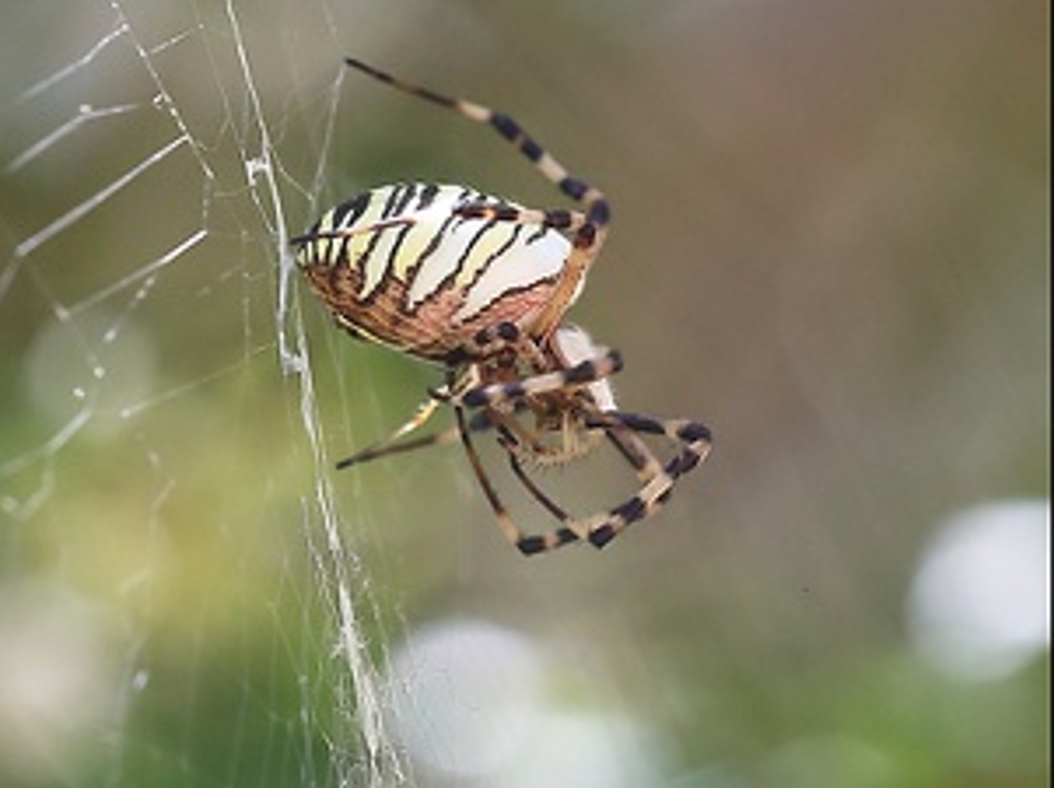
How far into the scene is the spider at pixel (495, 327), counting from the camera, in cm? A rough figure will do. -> About 17 cm
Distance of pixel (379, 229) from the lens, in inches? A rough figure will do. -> About 6 in
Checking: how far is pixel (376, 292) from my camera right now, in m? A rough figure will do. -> About 0.16 m
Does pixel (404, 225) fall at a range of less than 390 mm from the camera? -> Yep
